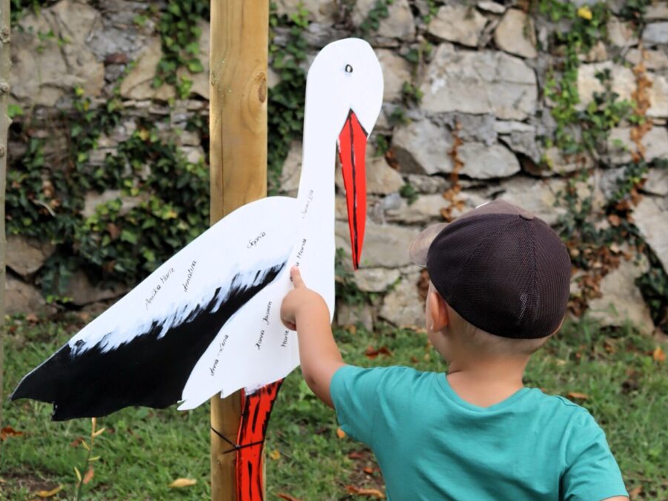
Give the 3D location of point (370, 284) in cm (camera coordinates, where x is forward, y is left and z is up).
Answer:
(430, -19, -18)

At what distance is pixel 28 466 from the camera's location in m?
2.77

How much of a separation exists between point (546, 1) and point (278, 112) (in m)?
1.65

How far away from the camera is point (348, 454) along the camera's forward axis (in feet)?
10.1

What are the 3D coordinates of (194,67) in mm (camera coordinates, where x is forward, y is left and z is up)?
(3897, 675, 888)

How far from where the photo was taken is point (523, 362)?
1.32 m

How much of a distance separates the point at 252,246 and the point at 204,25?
2.56 meters

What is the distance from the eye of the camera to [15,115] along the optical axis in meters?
3.72

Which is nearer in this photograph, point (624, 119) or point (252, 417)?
point (252, 417)

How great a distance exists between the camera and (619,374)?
13.1ft

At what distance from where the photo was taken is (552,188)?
458 cm

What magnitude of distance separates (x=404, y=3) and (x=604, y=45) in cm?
121

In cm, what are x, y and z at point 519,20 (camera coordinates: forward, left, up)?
(442, -102, 126)

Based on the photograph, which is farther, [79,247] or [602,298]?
[602,298]

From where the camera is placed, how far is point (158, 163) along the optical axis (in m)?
3.88

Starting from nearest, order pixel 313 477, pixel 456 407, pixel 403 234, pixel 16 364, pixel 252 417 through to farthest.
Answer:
pixel 456 407
pixel 252 417
pixel 313 477
pixel 16 364
pixel 403 234

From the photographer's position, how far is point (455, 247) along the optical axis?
1.27 m

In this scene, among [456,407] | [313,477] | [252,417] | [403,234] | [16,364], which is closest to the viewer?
[456,407]

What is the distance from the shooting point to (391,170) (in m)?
4.29

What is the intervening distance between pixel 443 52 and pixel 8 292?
8.27ft

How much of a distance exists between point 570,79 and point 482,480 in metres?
3.63

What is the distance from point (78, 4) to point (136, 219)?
3.40 ft
